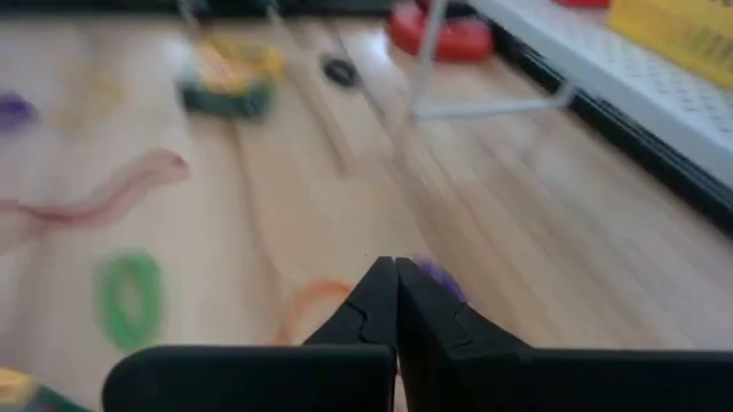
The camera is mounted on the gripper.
<question>Is pixel [600, 386] more distant from the camera than 8 centimetres?
[A] No [B] Yes</question>
<answer>[A] No</answer>
<question>How far apart, point to point, are pixel [393, 140] and pixel [600, 386]?
[A] 33 centimetres [B] 21 centimetres [C] 9 centimetres [D] 13 centimetres</question>
<answer>[A] 33 centimetres</answer>
<question>What is the true 3D distance from pixel [194, 220] to pixel [715, 339]?
[A] 14 centimetres [B] 36 centimetres [C] 22 centimetres</question>
<answer>[B] 36 centimetres</answer>
<question>Pixel [194, 220] is how far from the camera?
[A] 26 centimetres [B] 18 centimetres</question>
<answer>[A] 26 centimetres</answer>
<question>What is the distance between the camera and pixel [393, 140]?
[A] 36 centimetres [B] 18 centimetres [C] 9 centimetres [D] 71 centimetres</question>
<answer>[A] 36 centimetres</answer>
<question>How much distance lies between pixel [531, 58] and pixel [385, 120], point to point?
[A] 88 centimetres [B] 48 centimetres [C] 26 centimetres</question>
<answer>[C] 26 centimetres</answer>
<question>Is pixel [715, 339] out past 13 centimetres from the camera?
[A] Yes [B] No</question>
<answer>[A] Yes</answer>
<question>What's the camera's distance to pixel [531, 58]?
[A] 26 centimetres [B] 13 centimetres [C] 50 centimetres</question>
<answer>[C] 50 centimetres</answer>
